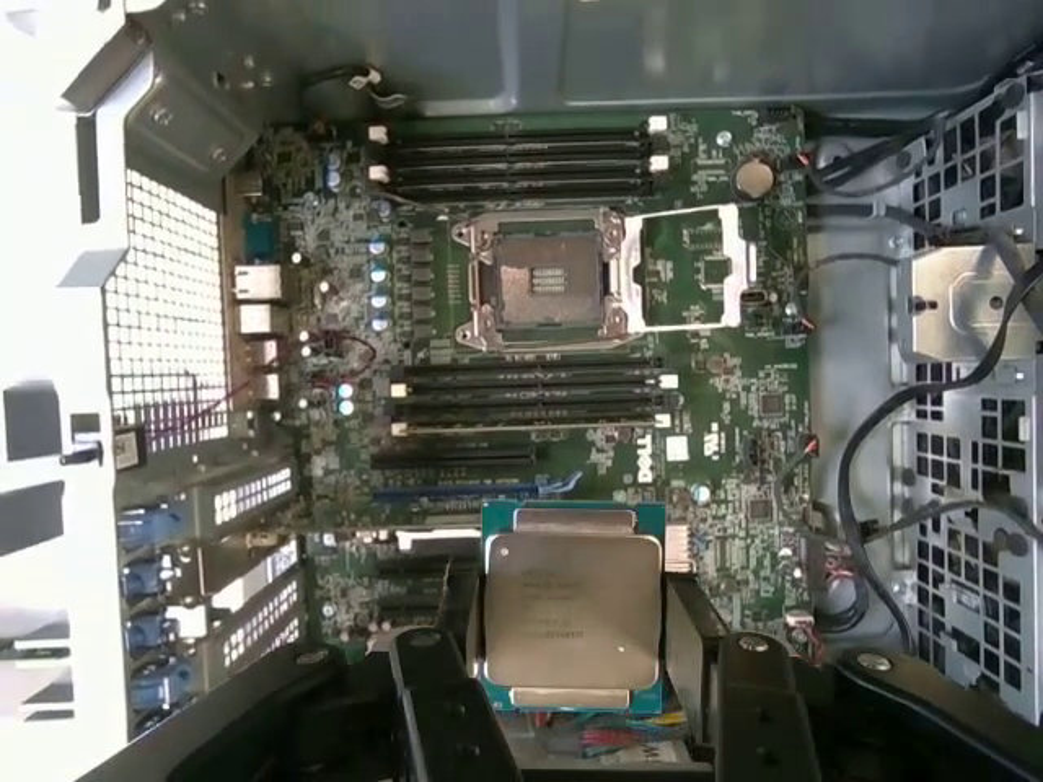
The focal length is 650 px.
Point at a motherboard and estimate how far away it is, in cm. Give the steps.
Pixel: (541, 308)
Edge pixels: (285, 388), (806, 368)
Span in pixels = sqrt((806 - 285)^2 + (388 - 368)^2) = 521 px
Physical span: about 28.8 cm
Depth = focal length * physical span / span in pixels = 650 * 28.8 / 521 = 35.9 cm
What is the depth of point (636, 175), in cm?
34.7
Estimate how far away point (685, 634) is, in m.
0.132
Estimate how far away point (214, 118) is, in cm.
26.8
